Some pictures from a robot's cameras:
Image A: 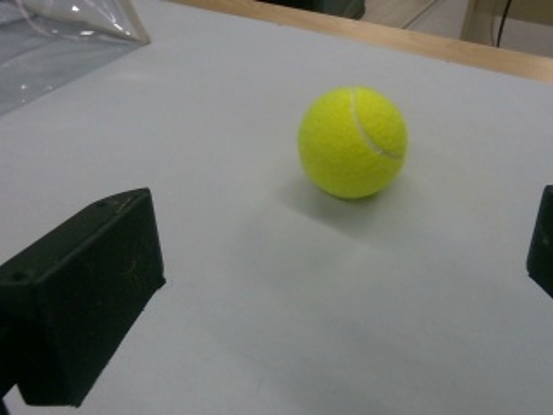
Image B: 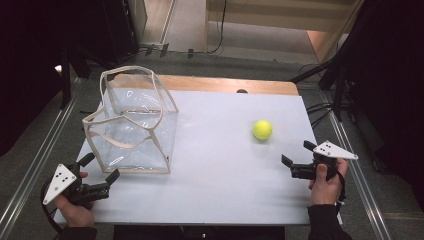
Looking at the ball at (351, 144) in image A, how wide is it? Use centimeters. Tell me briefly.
6.2 centimetres
